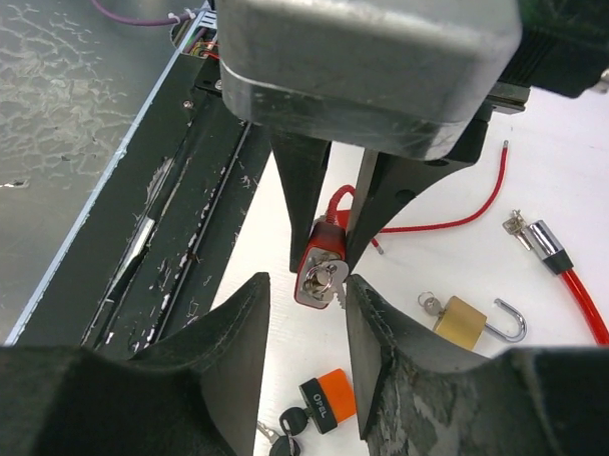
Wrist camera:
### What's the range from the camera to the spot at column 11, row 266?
In camera coordinates, the spot at column 11, row 266 has a depth of 39.9 cm.

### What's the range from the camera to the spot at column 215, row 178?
In camera coordinates, the spot at column 215, row 178 has a depth of 45.6 cm.

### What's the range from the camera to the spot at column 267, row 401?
In camera coordinates, the spot at column 267, row 401 has a depth of 36.2 cm.

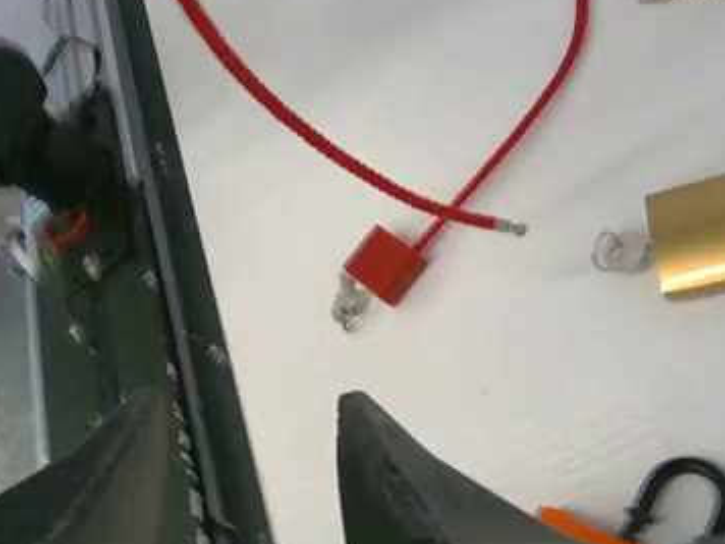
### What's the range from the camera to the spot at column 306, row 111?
In camera coordinates, the spot at column 306, row 111 has a depth of 52.4 cm.

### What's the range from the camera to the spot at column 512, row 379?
In camera coordinates, the spot at column 512, row 379 has a depth of 37.6 cm.

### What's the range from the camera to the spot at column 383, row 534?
In camera coordinates, the spot at column 383, row 534 has a depth of 9.6 cm.

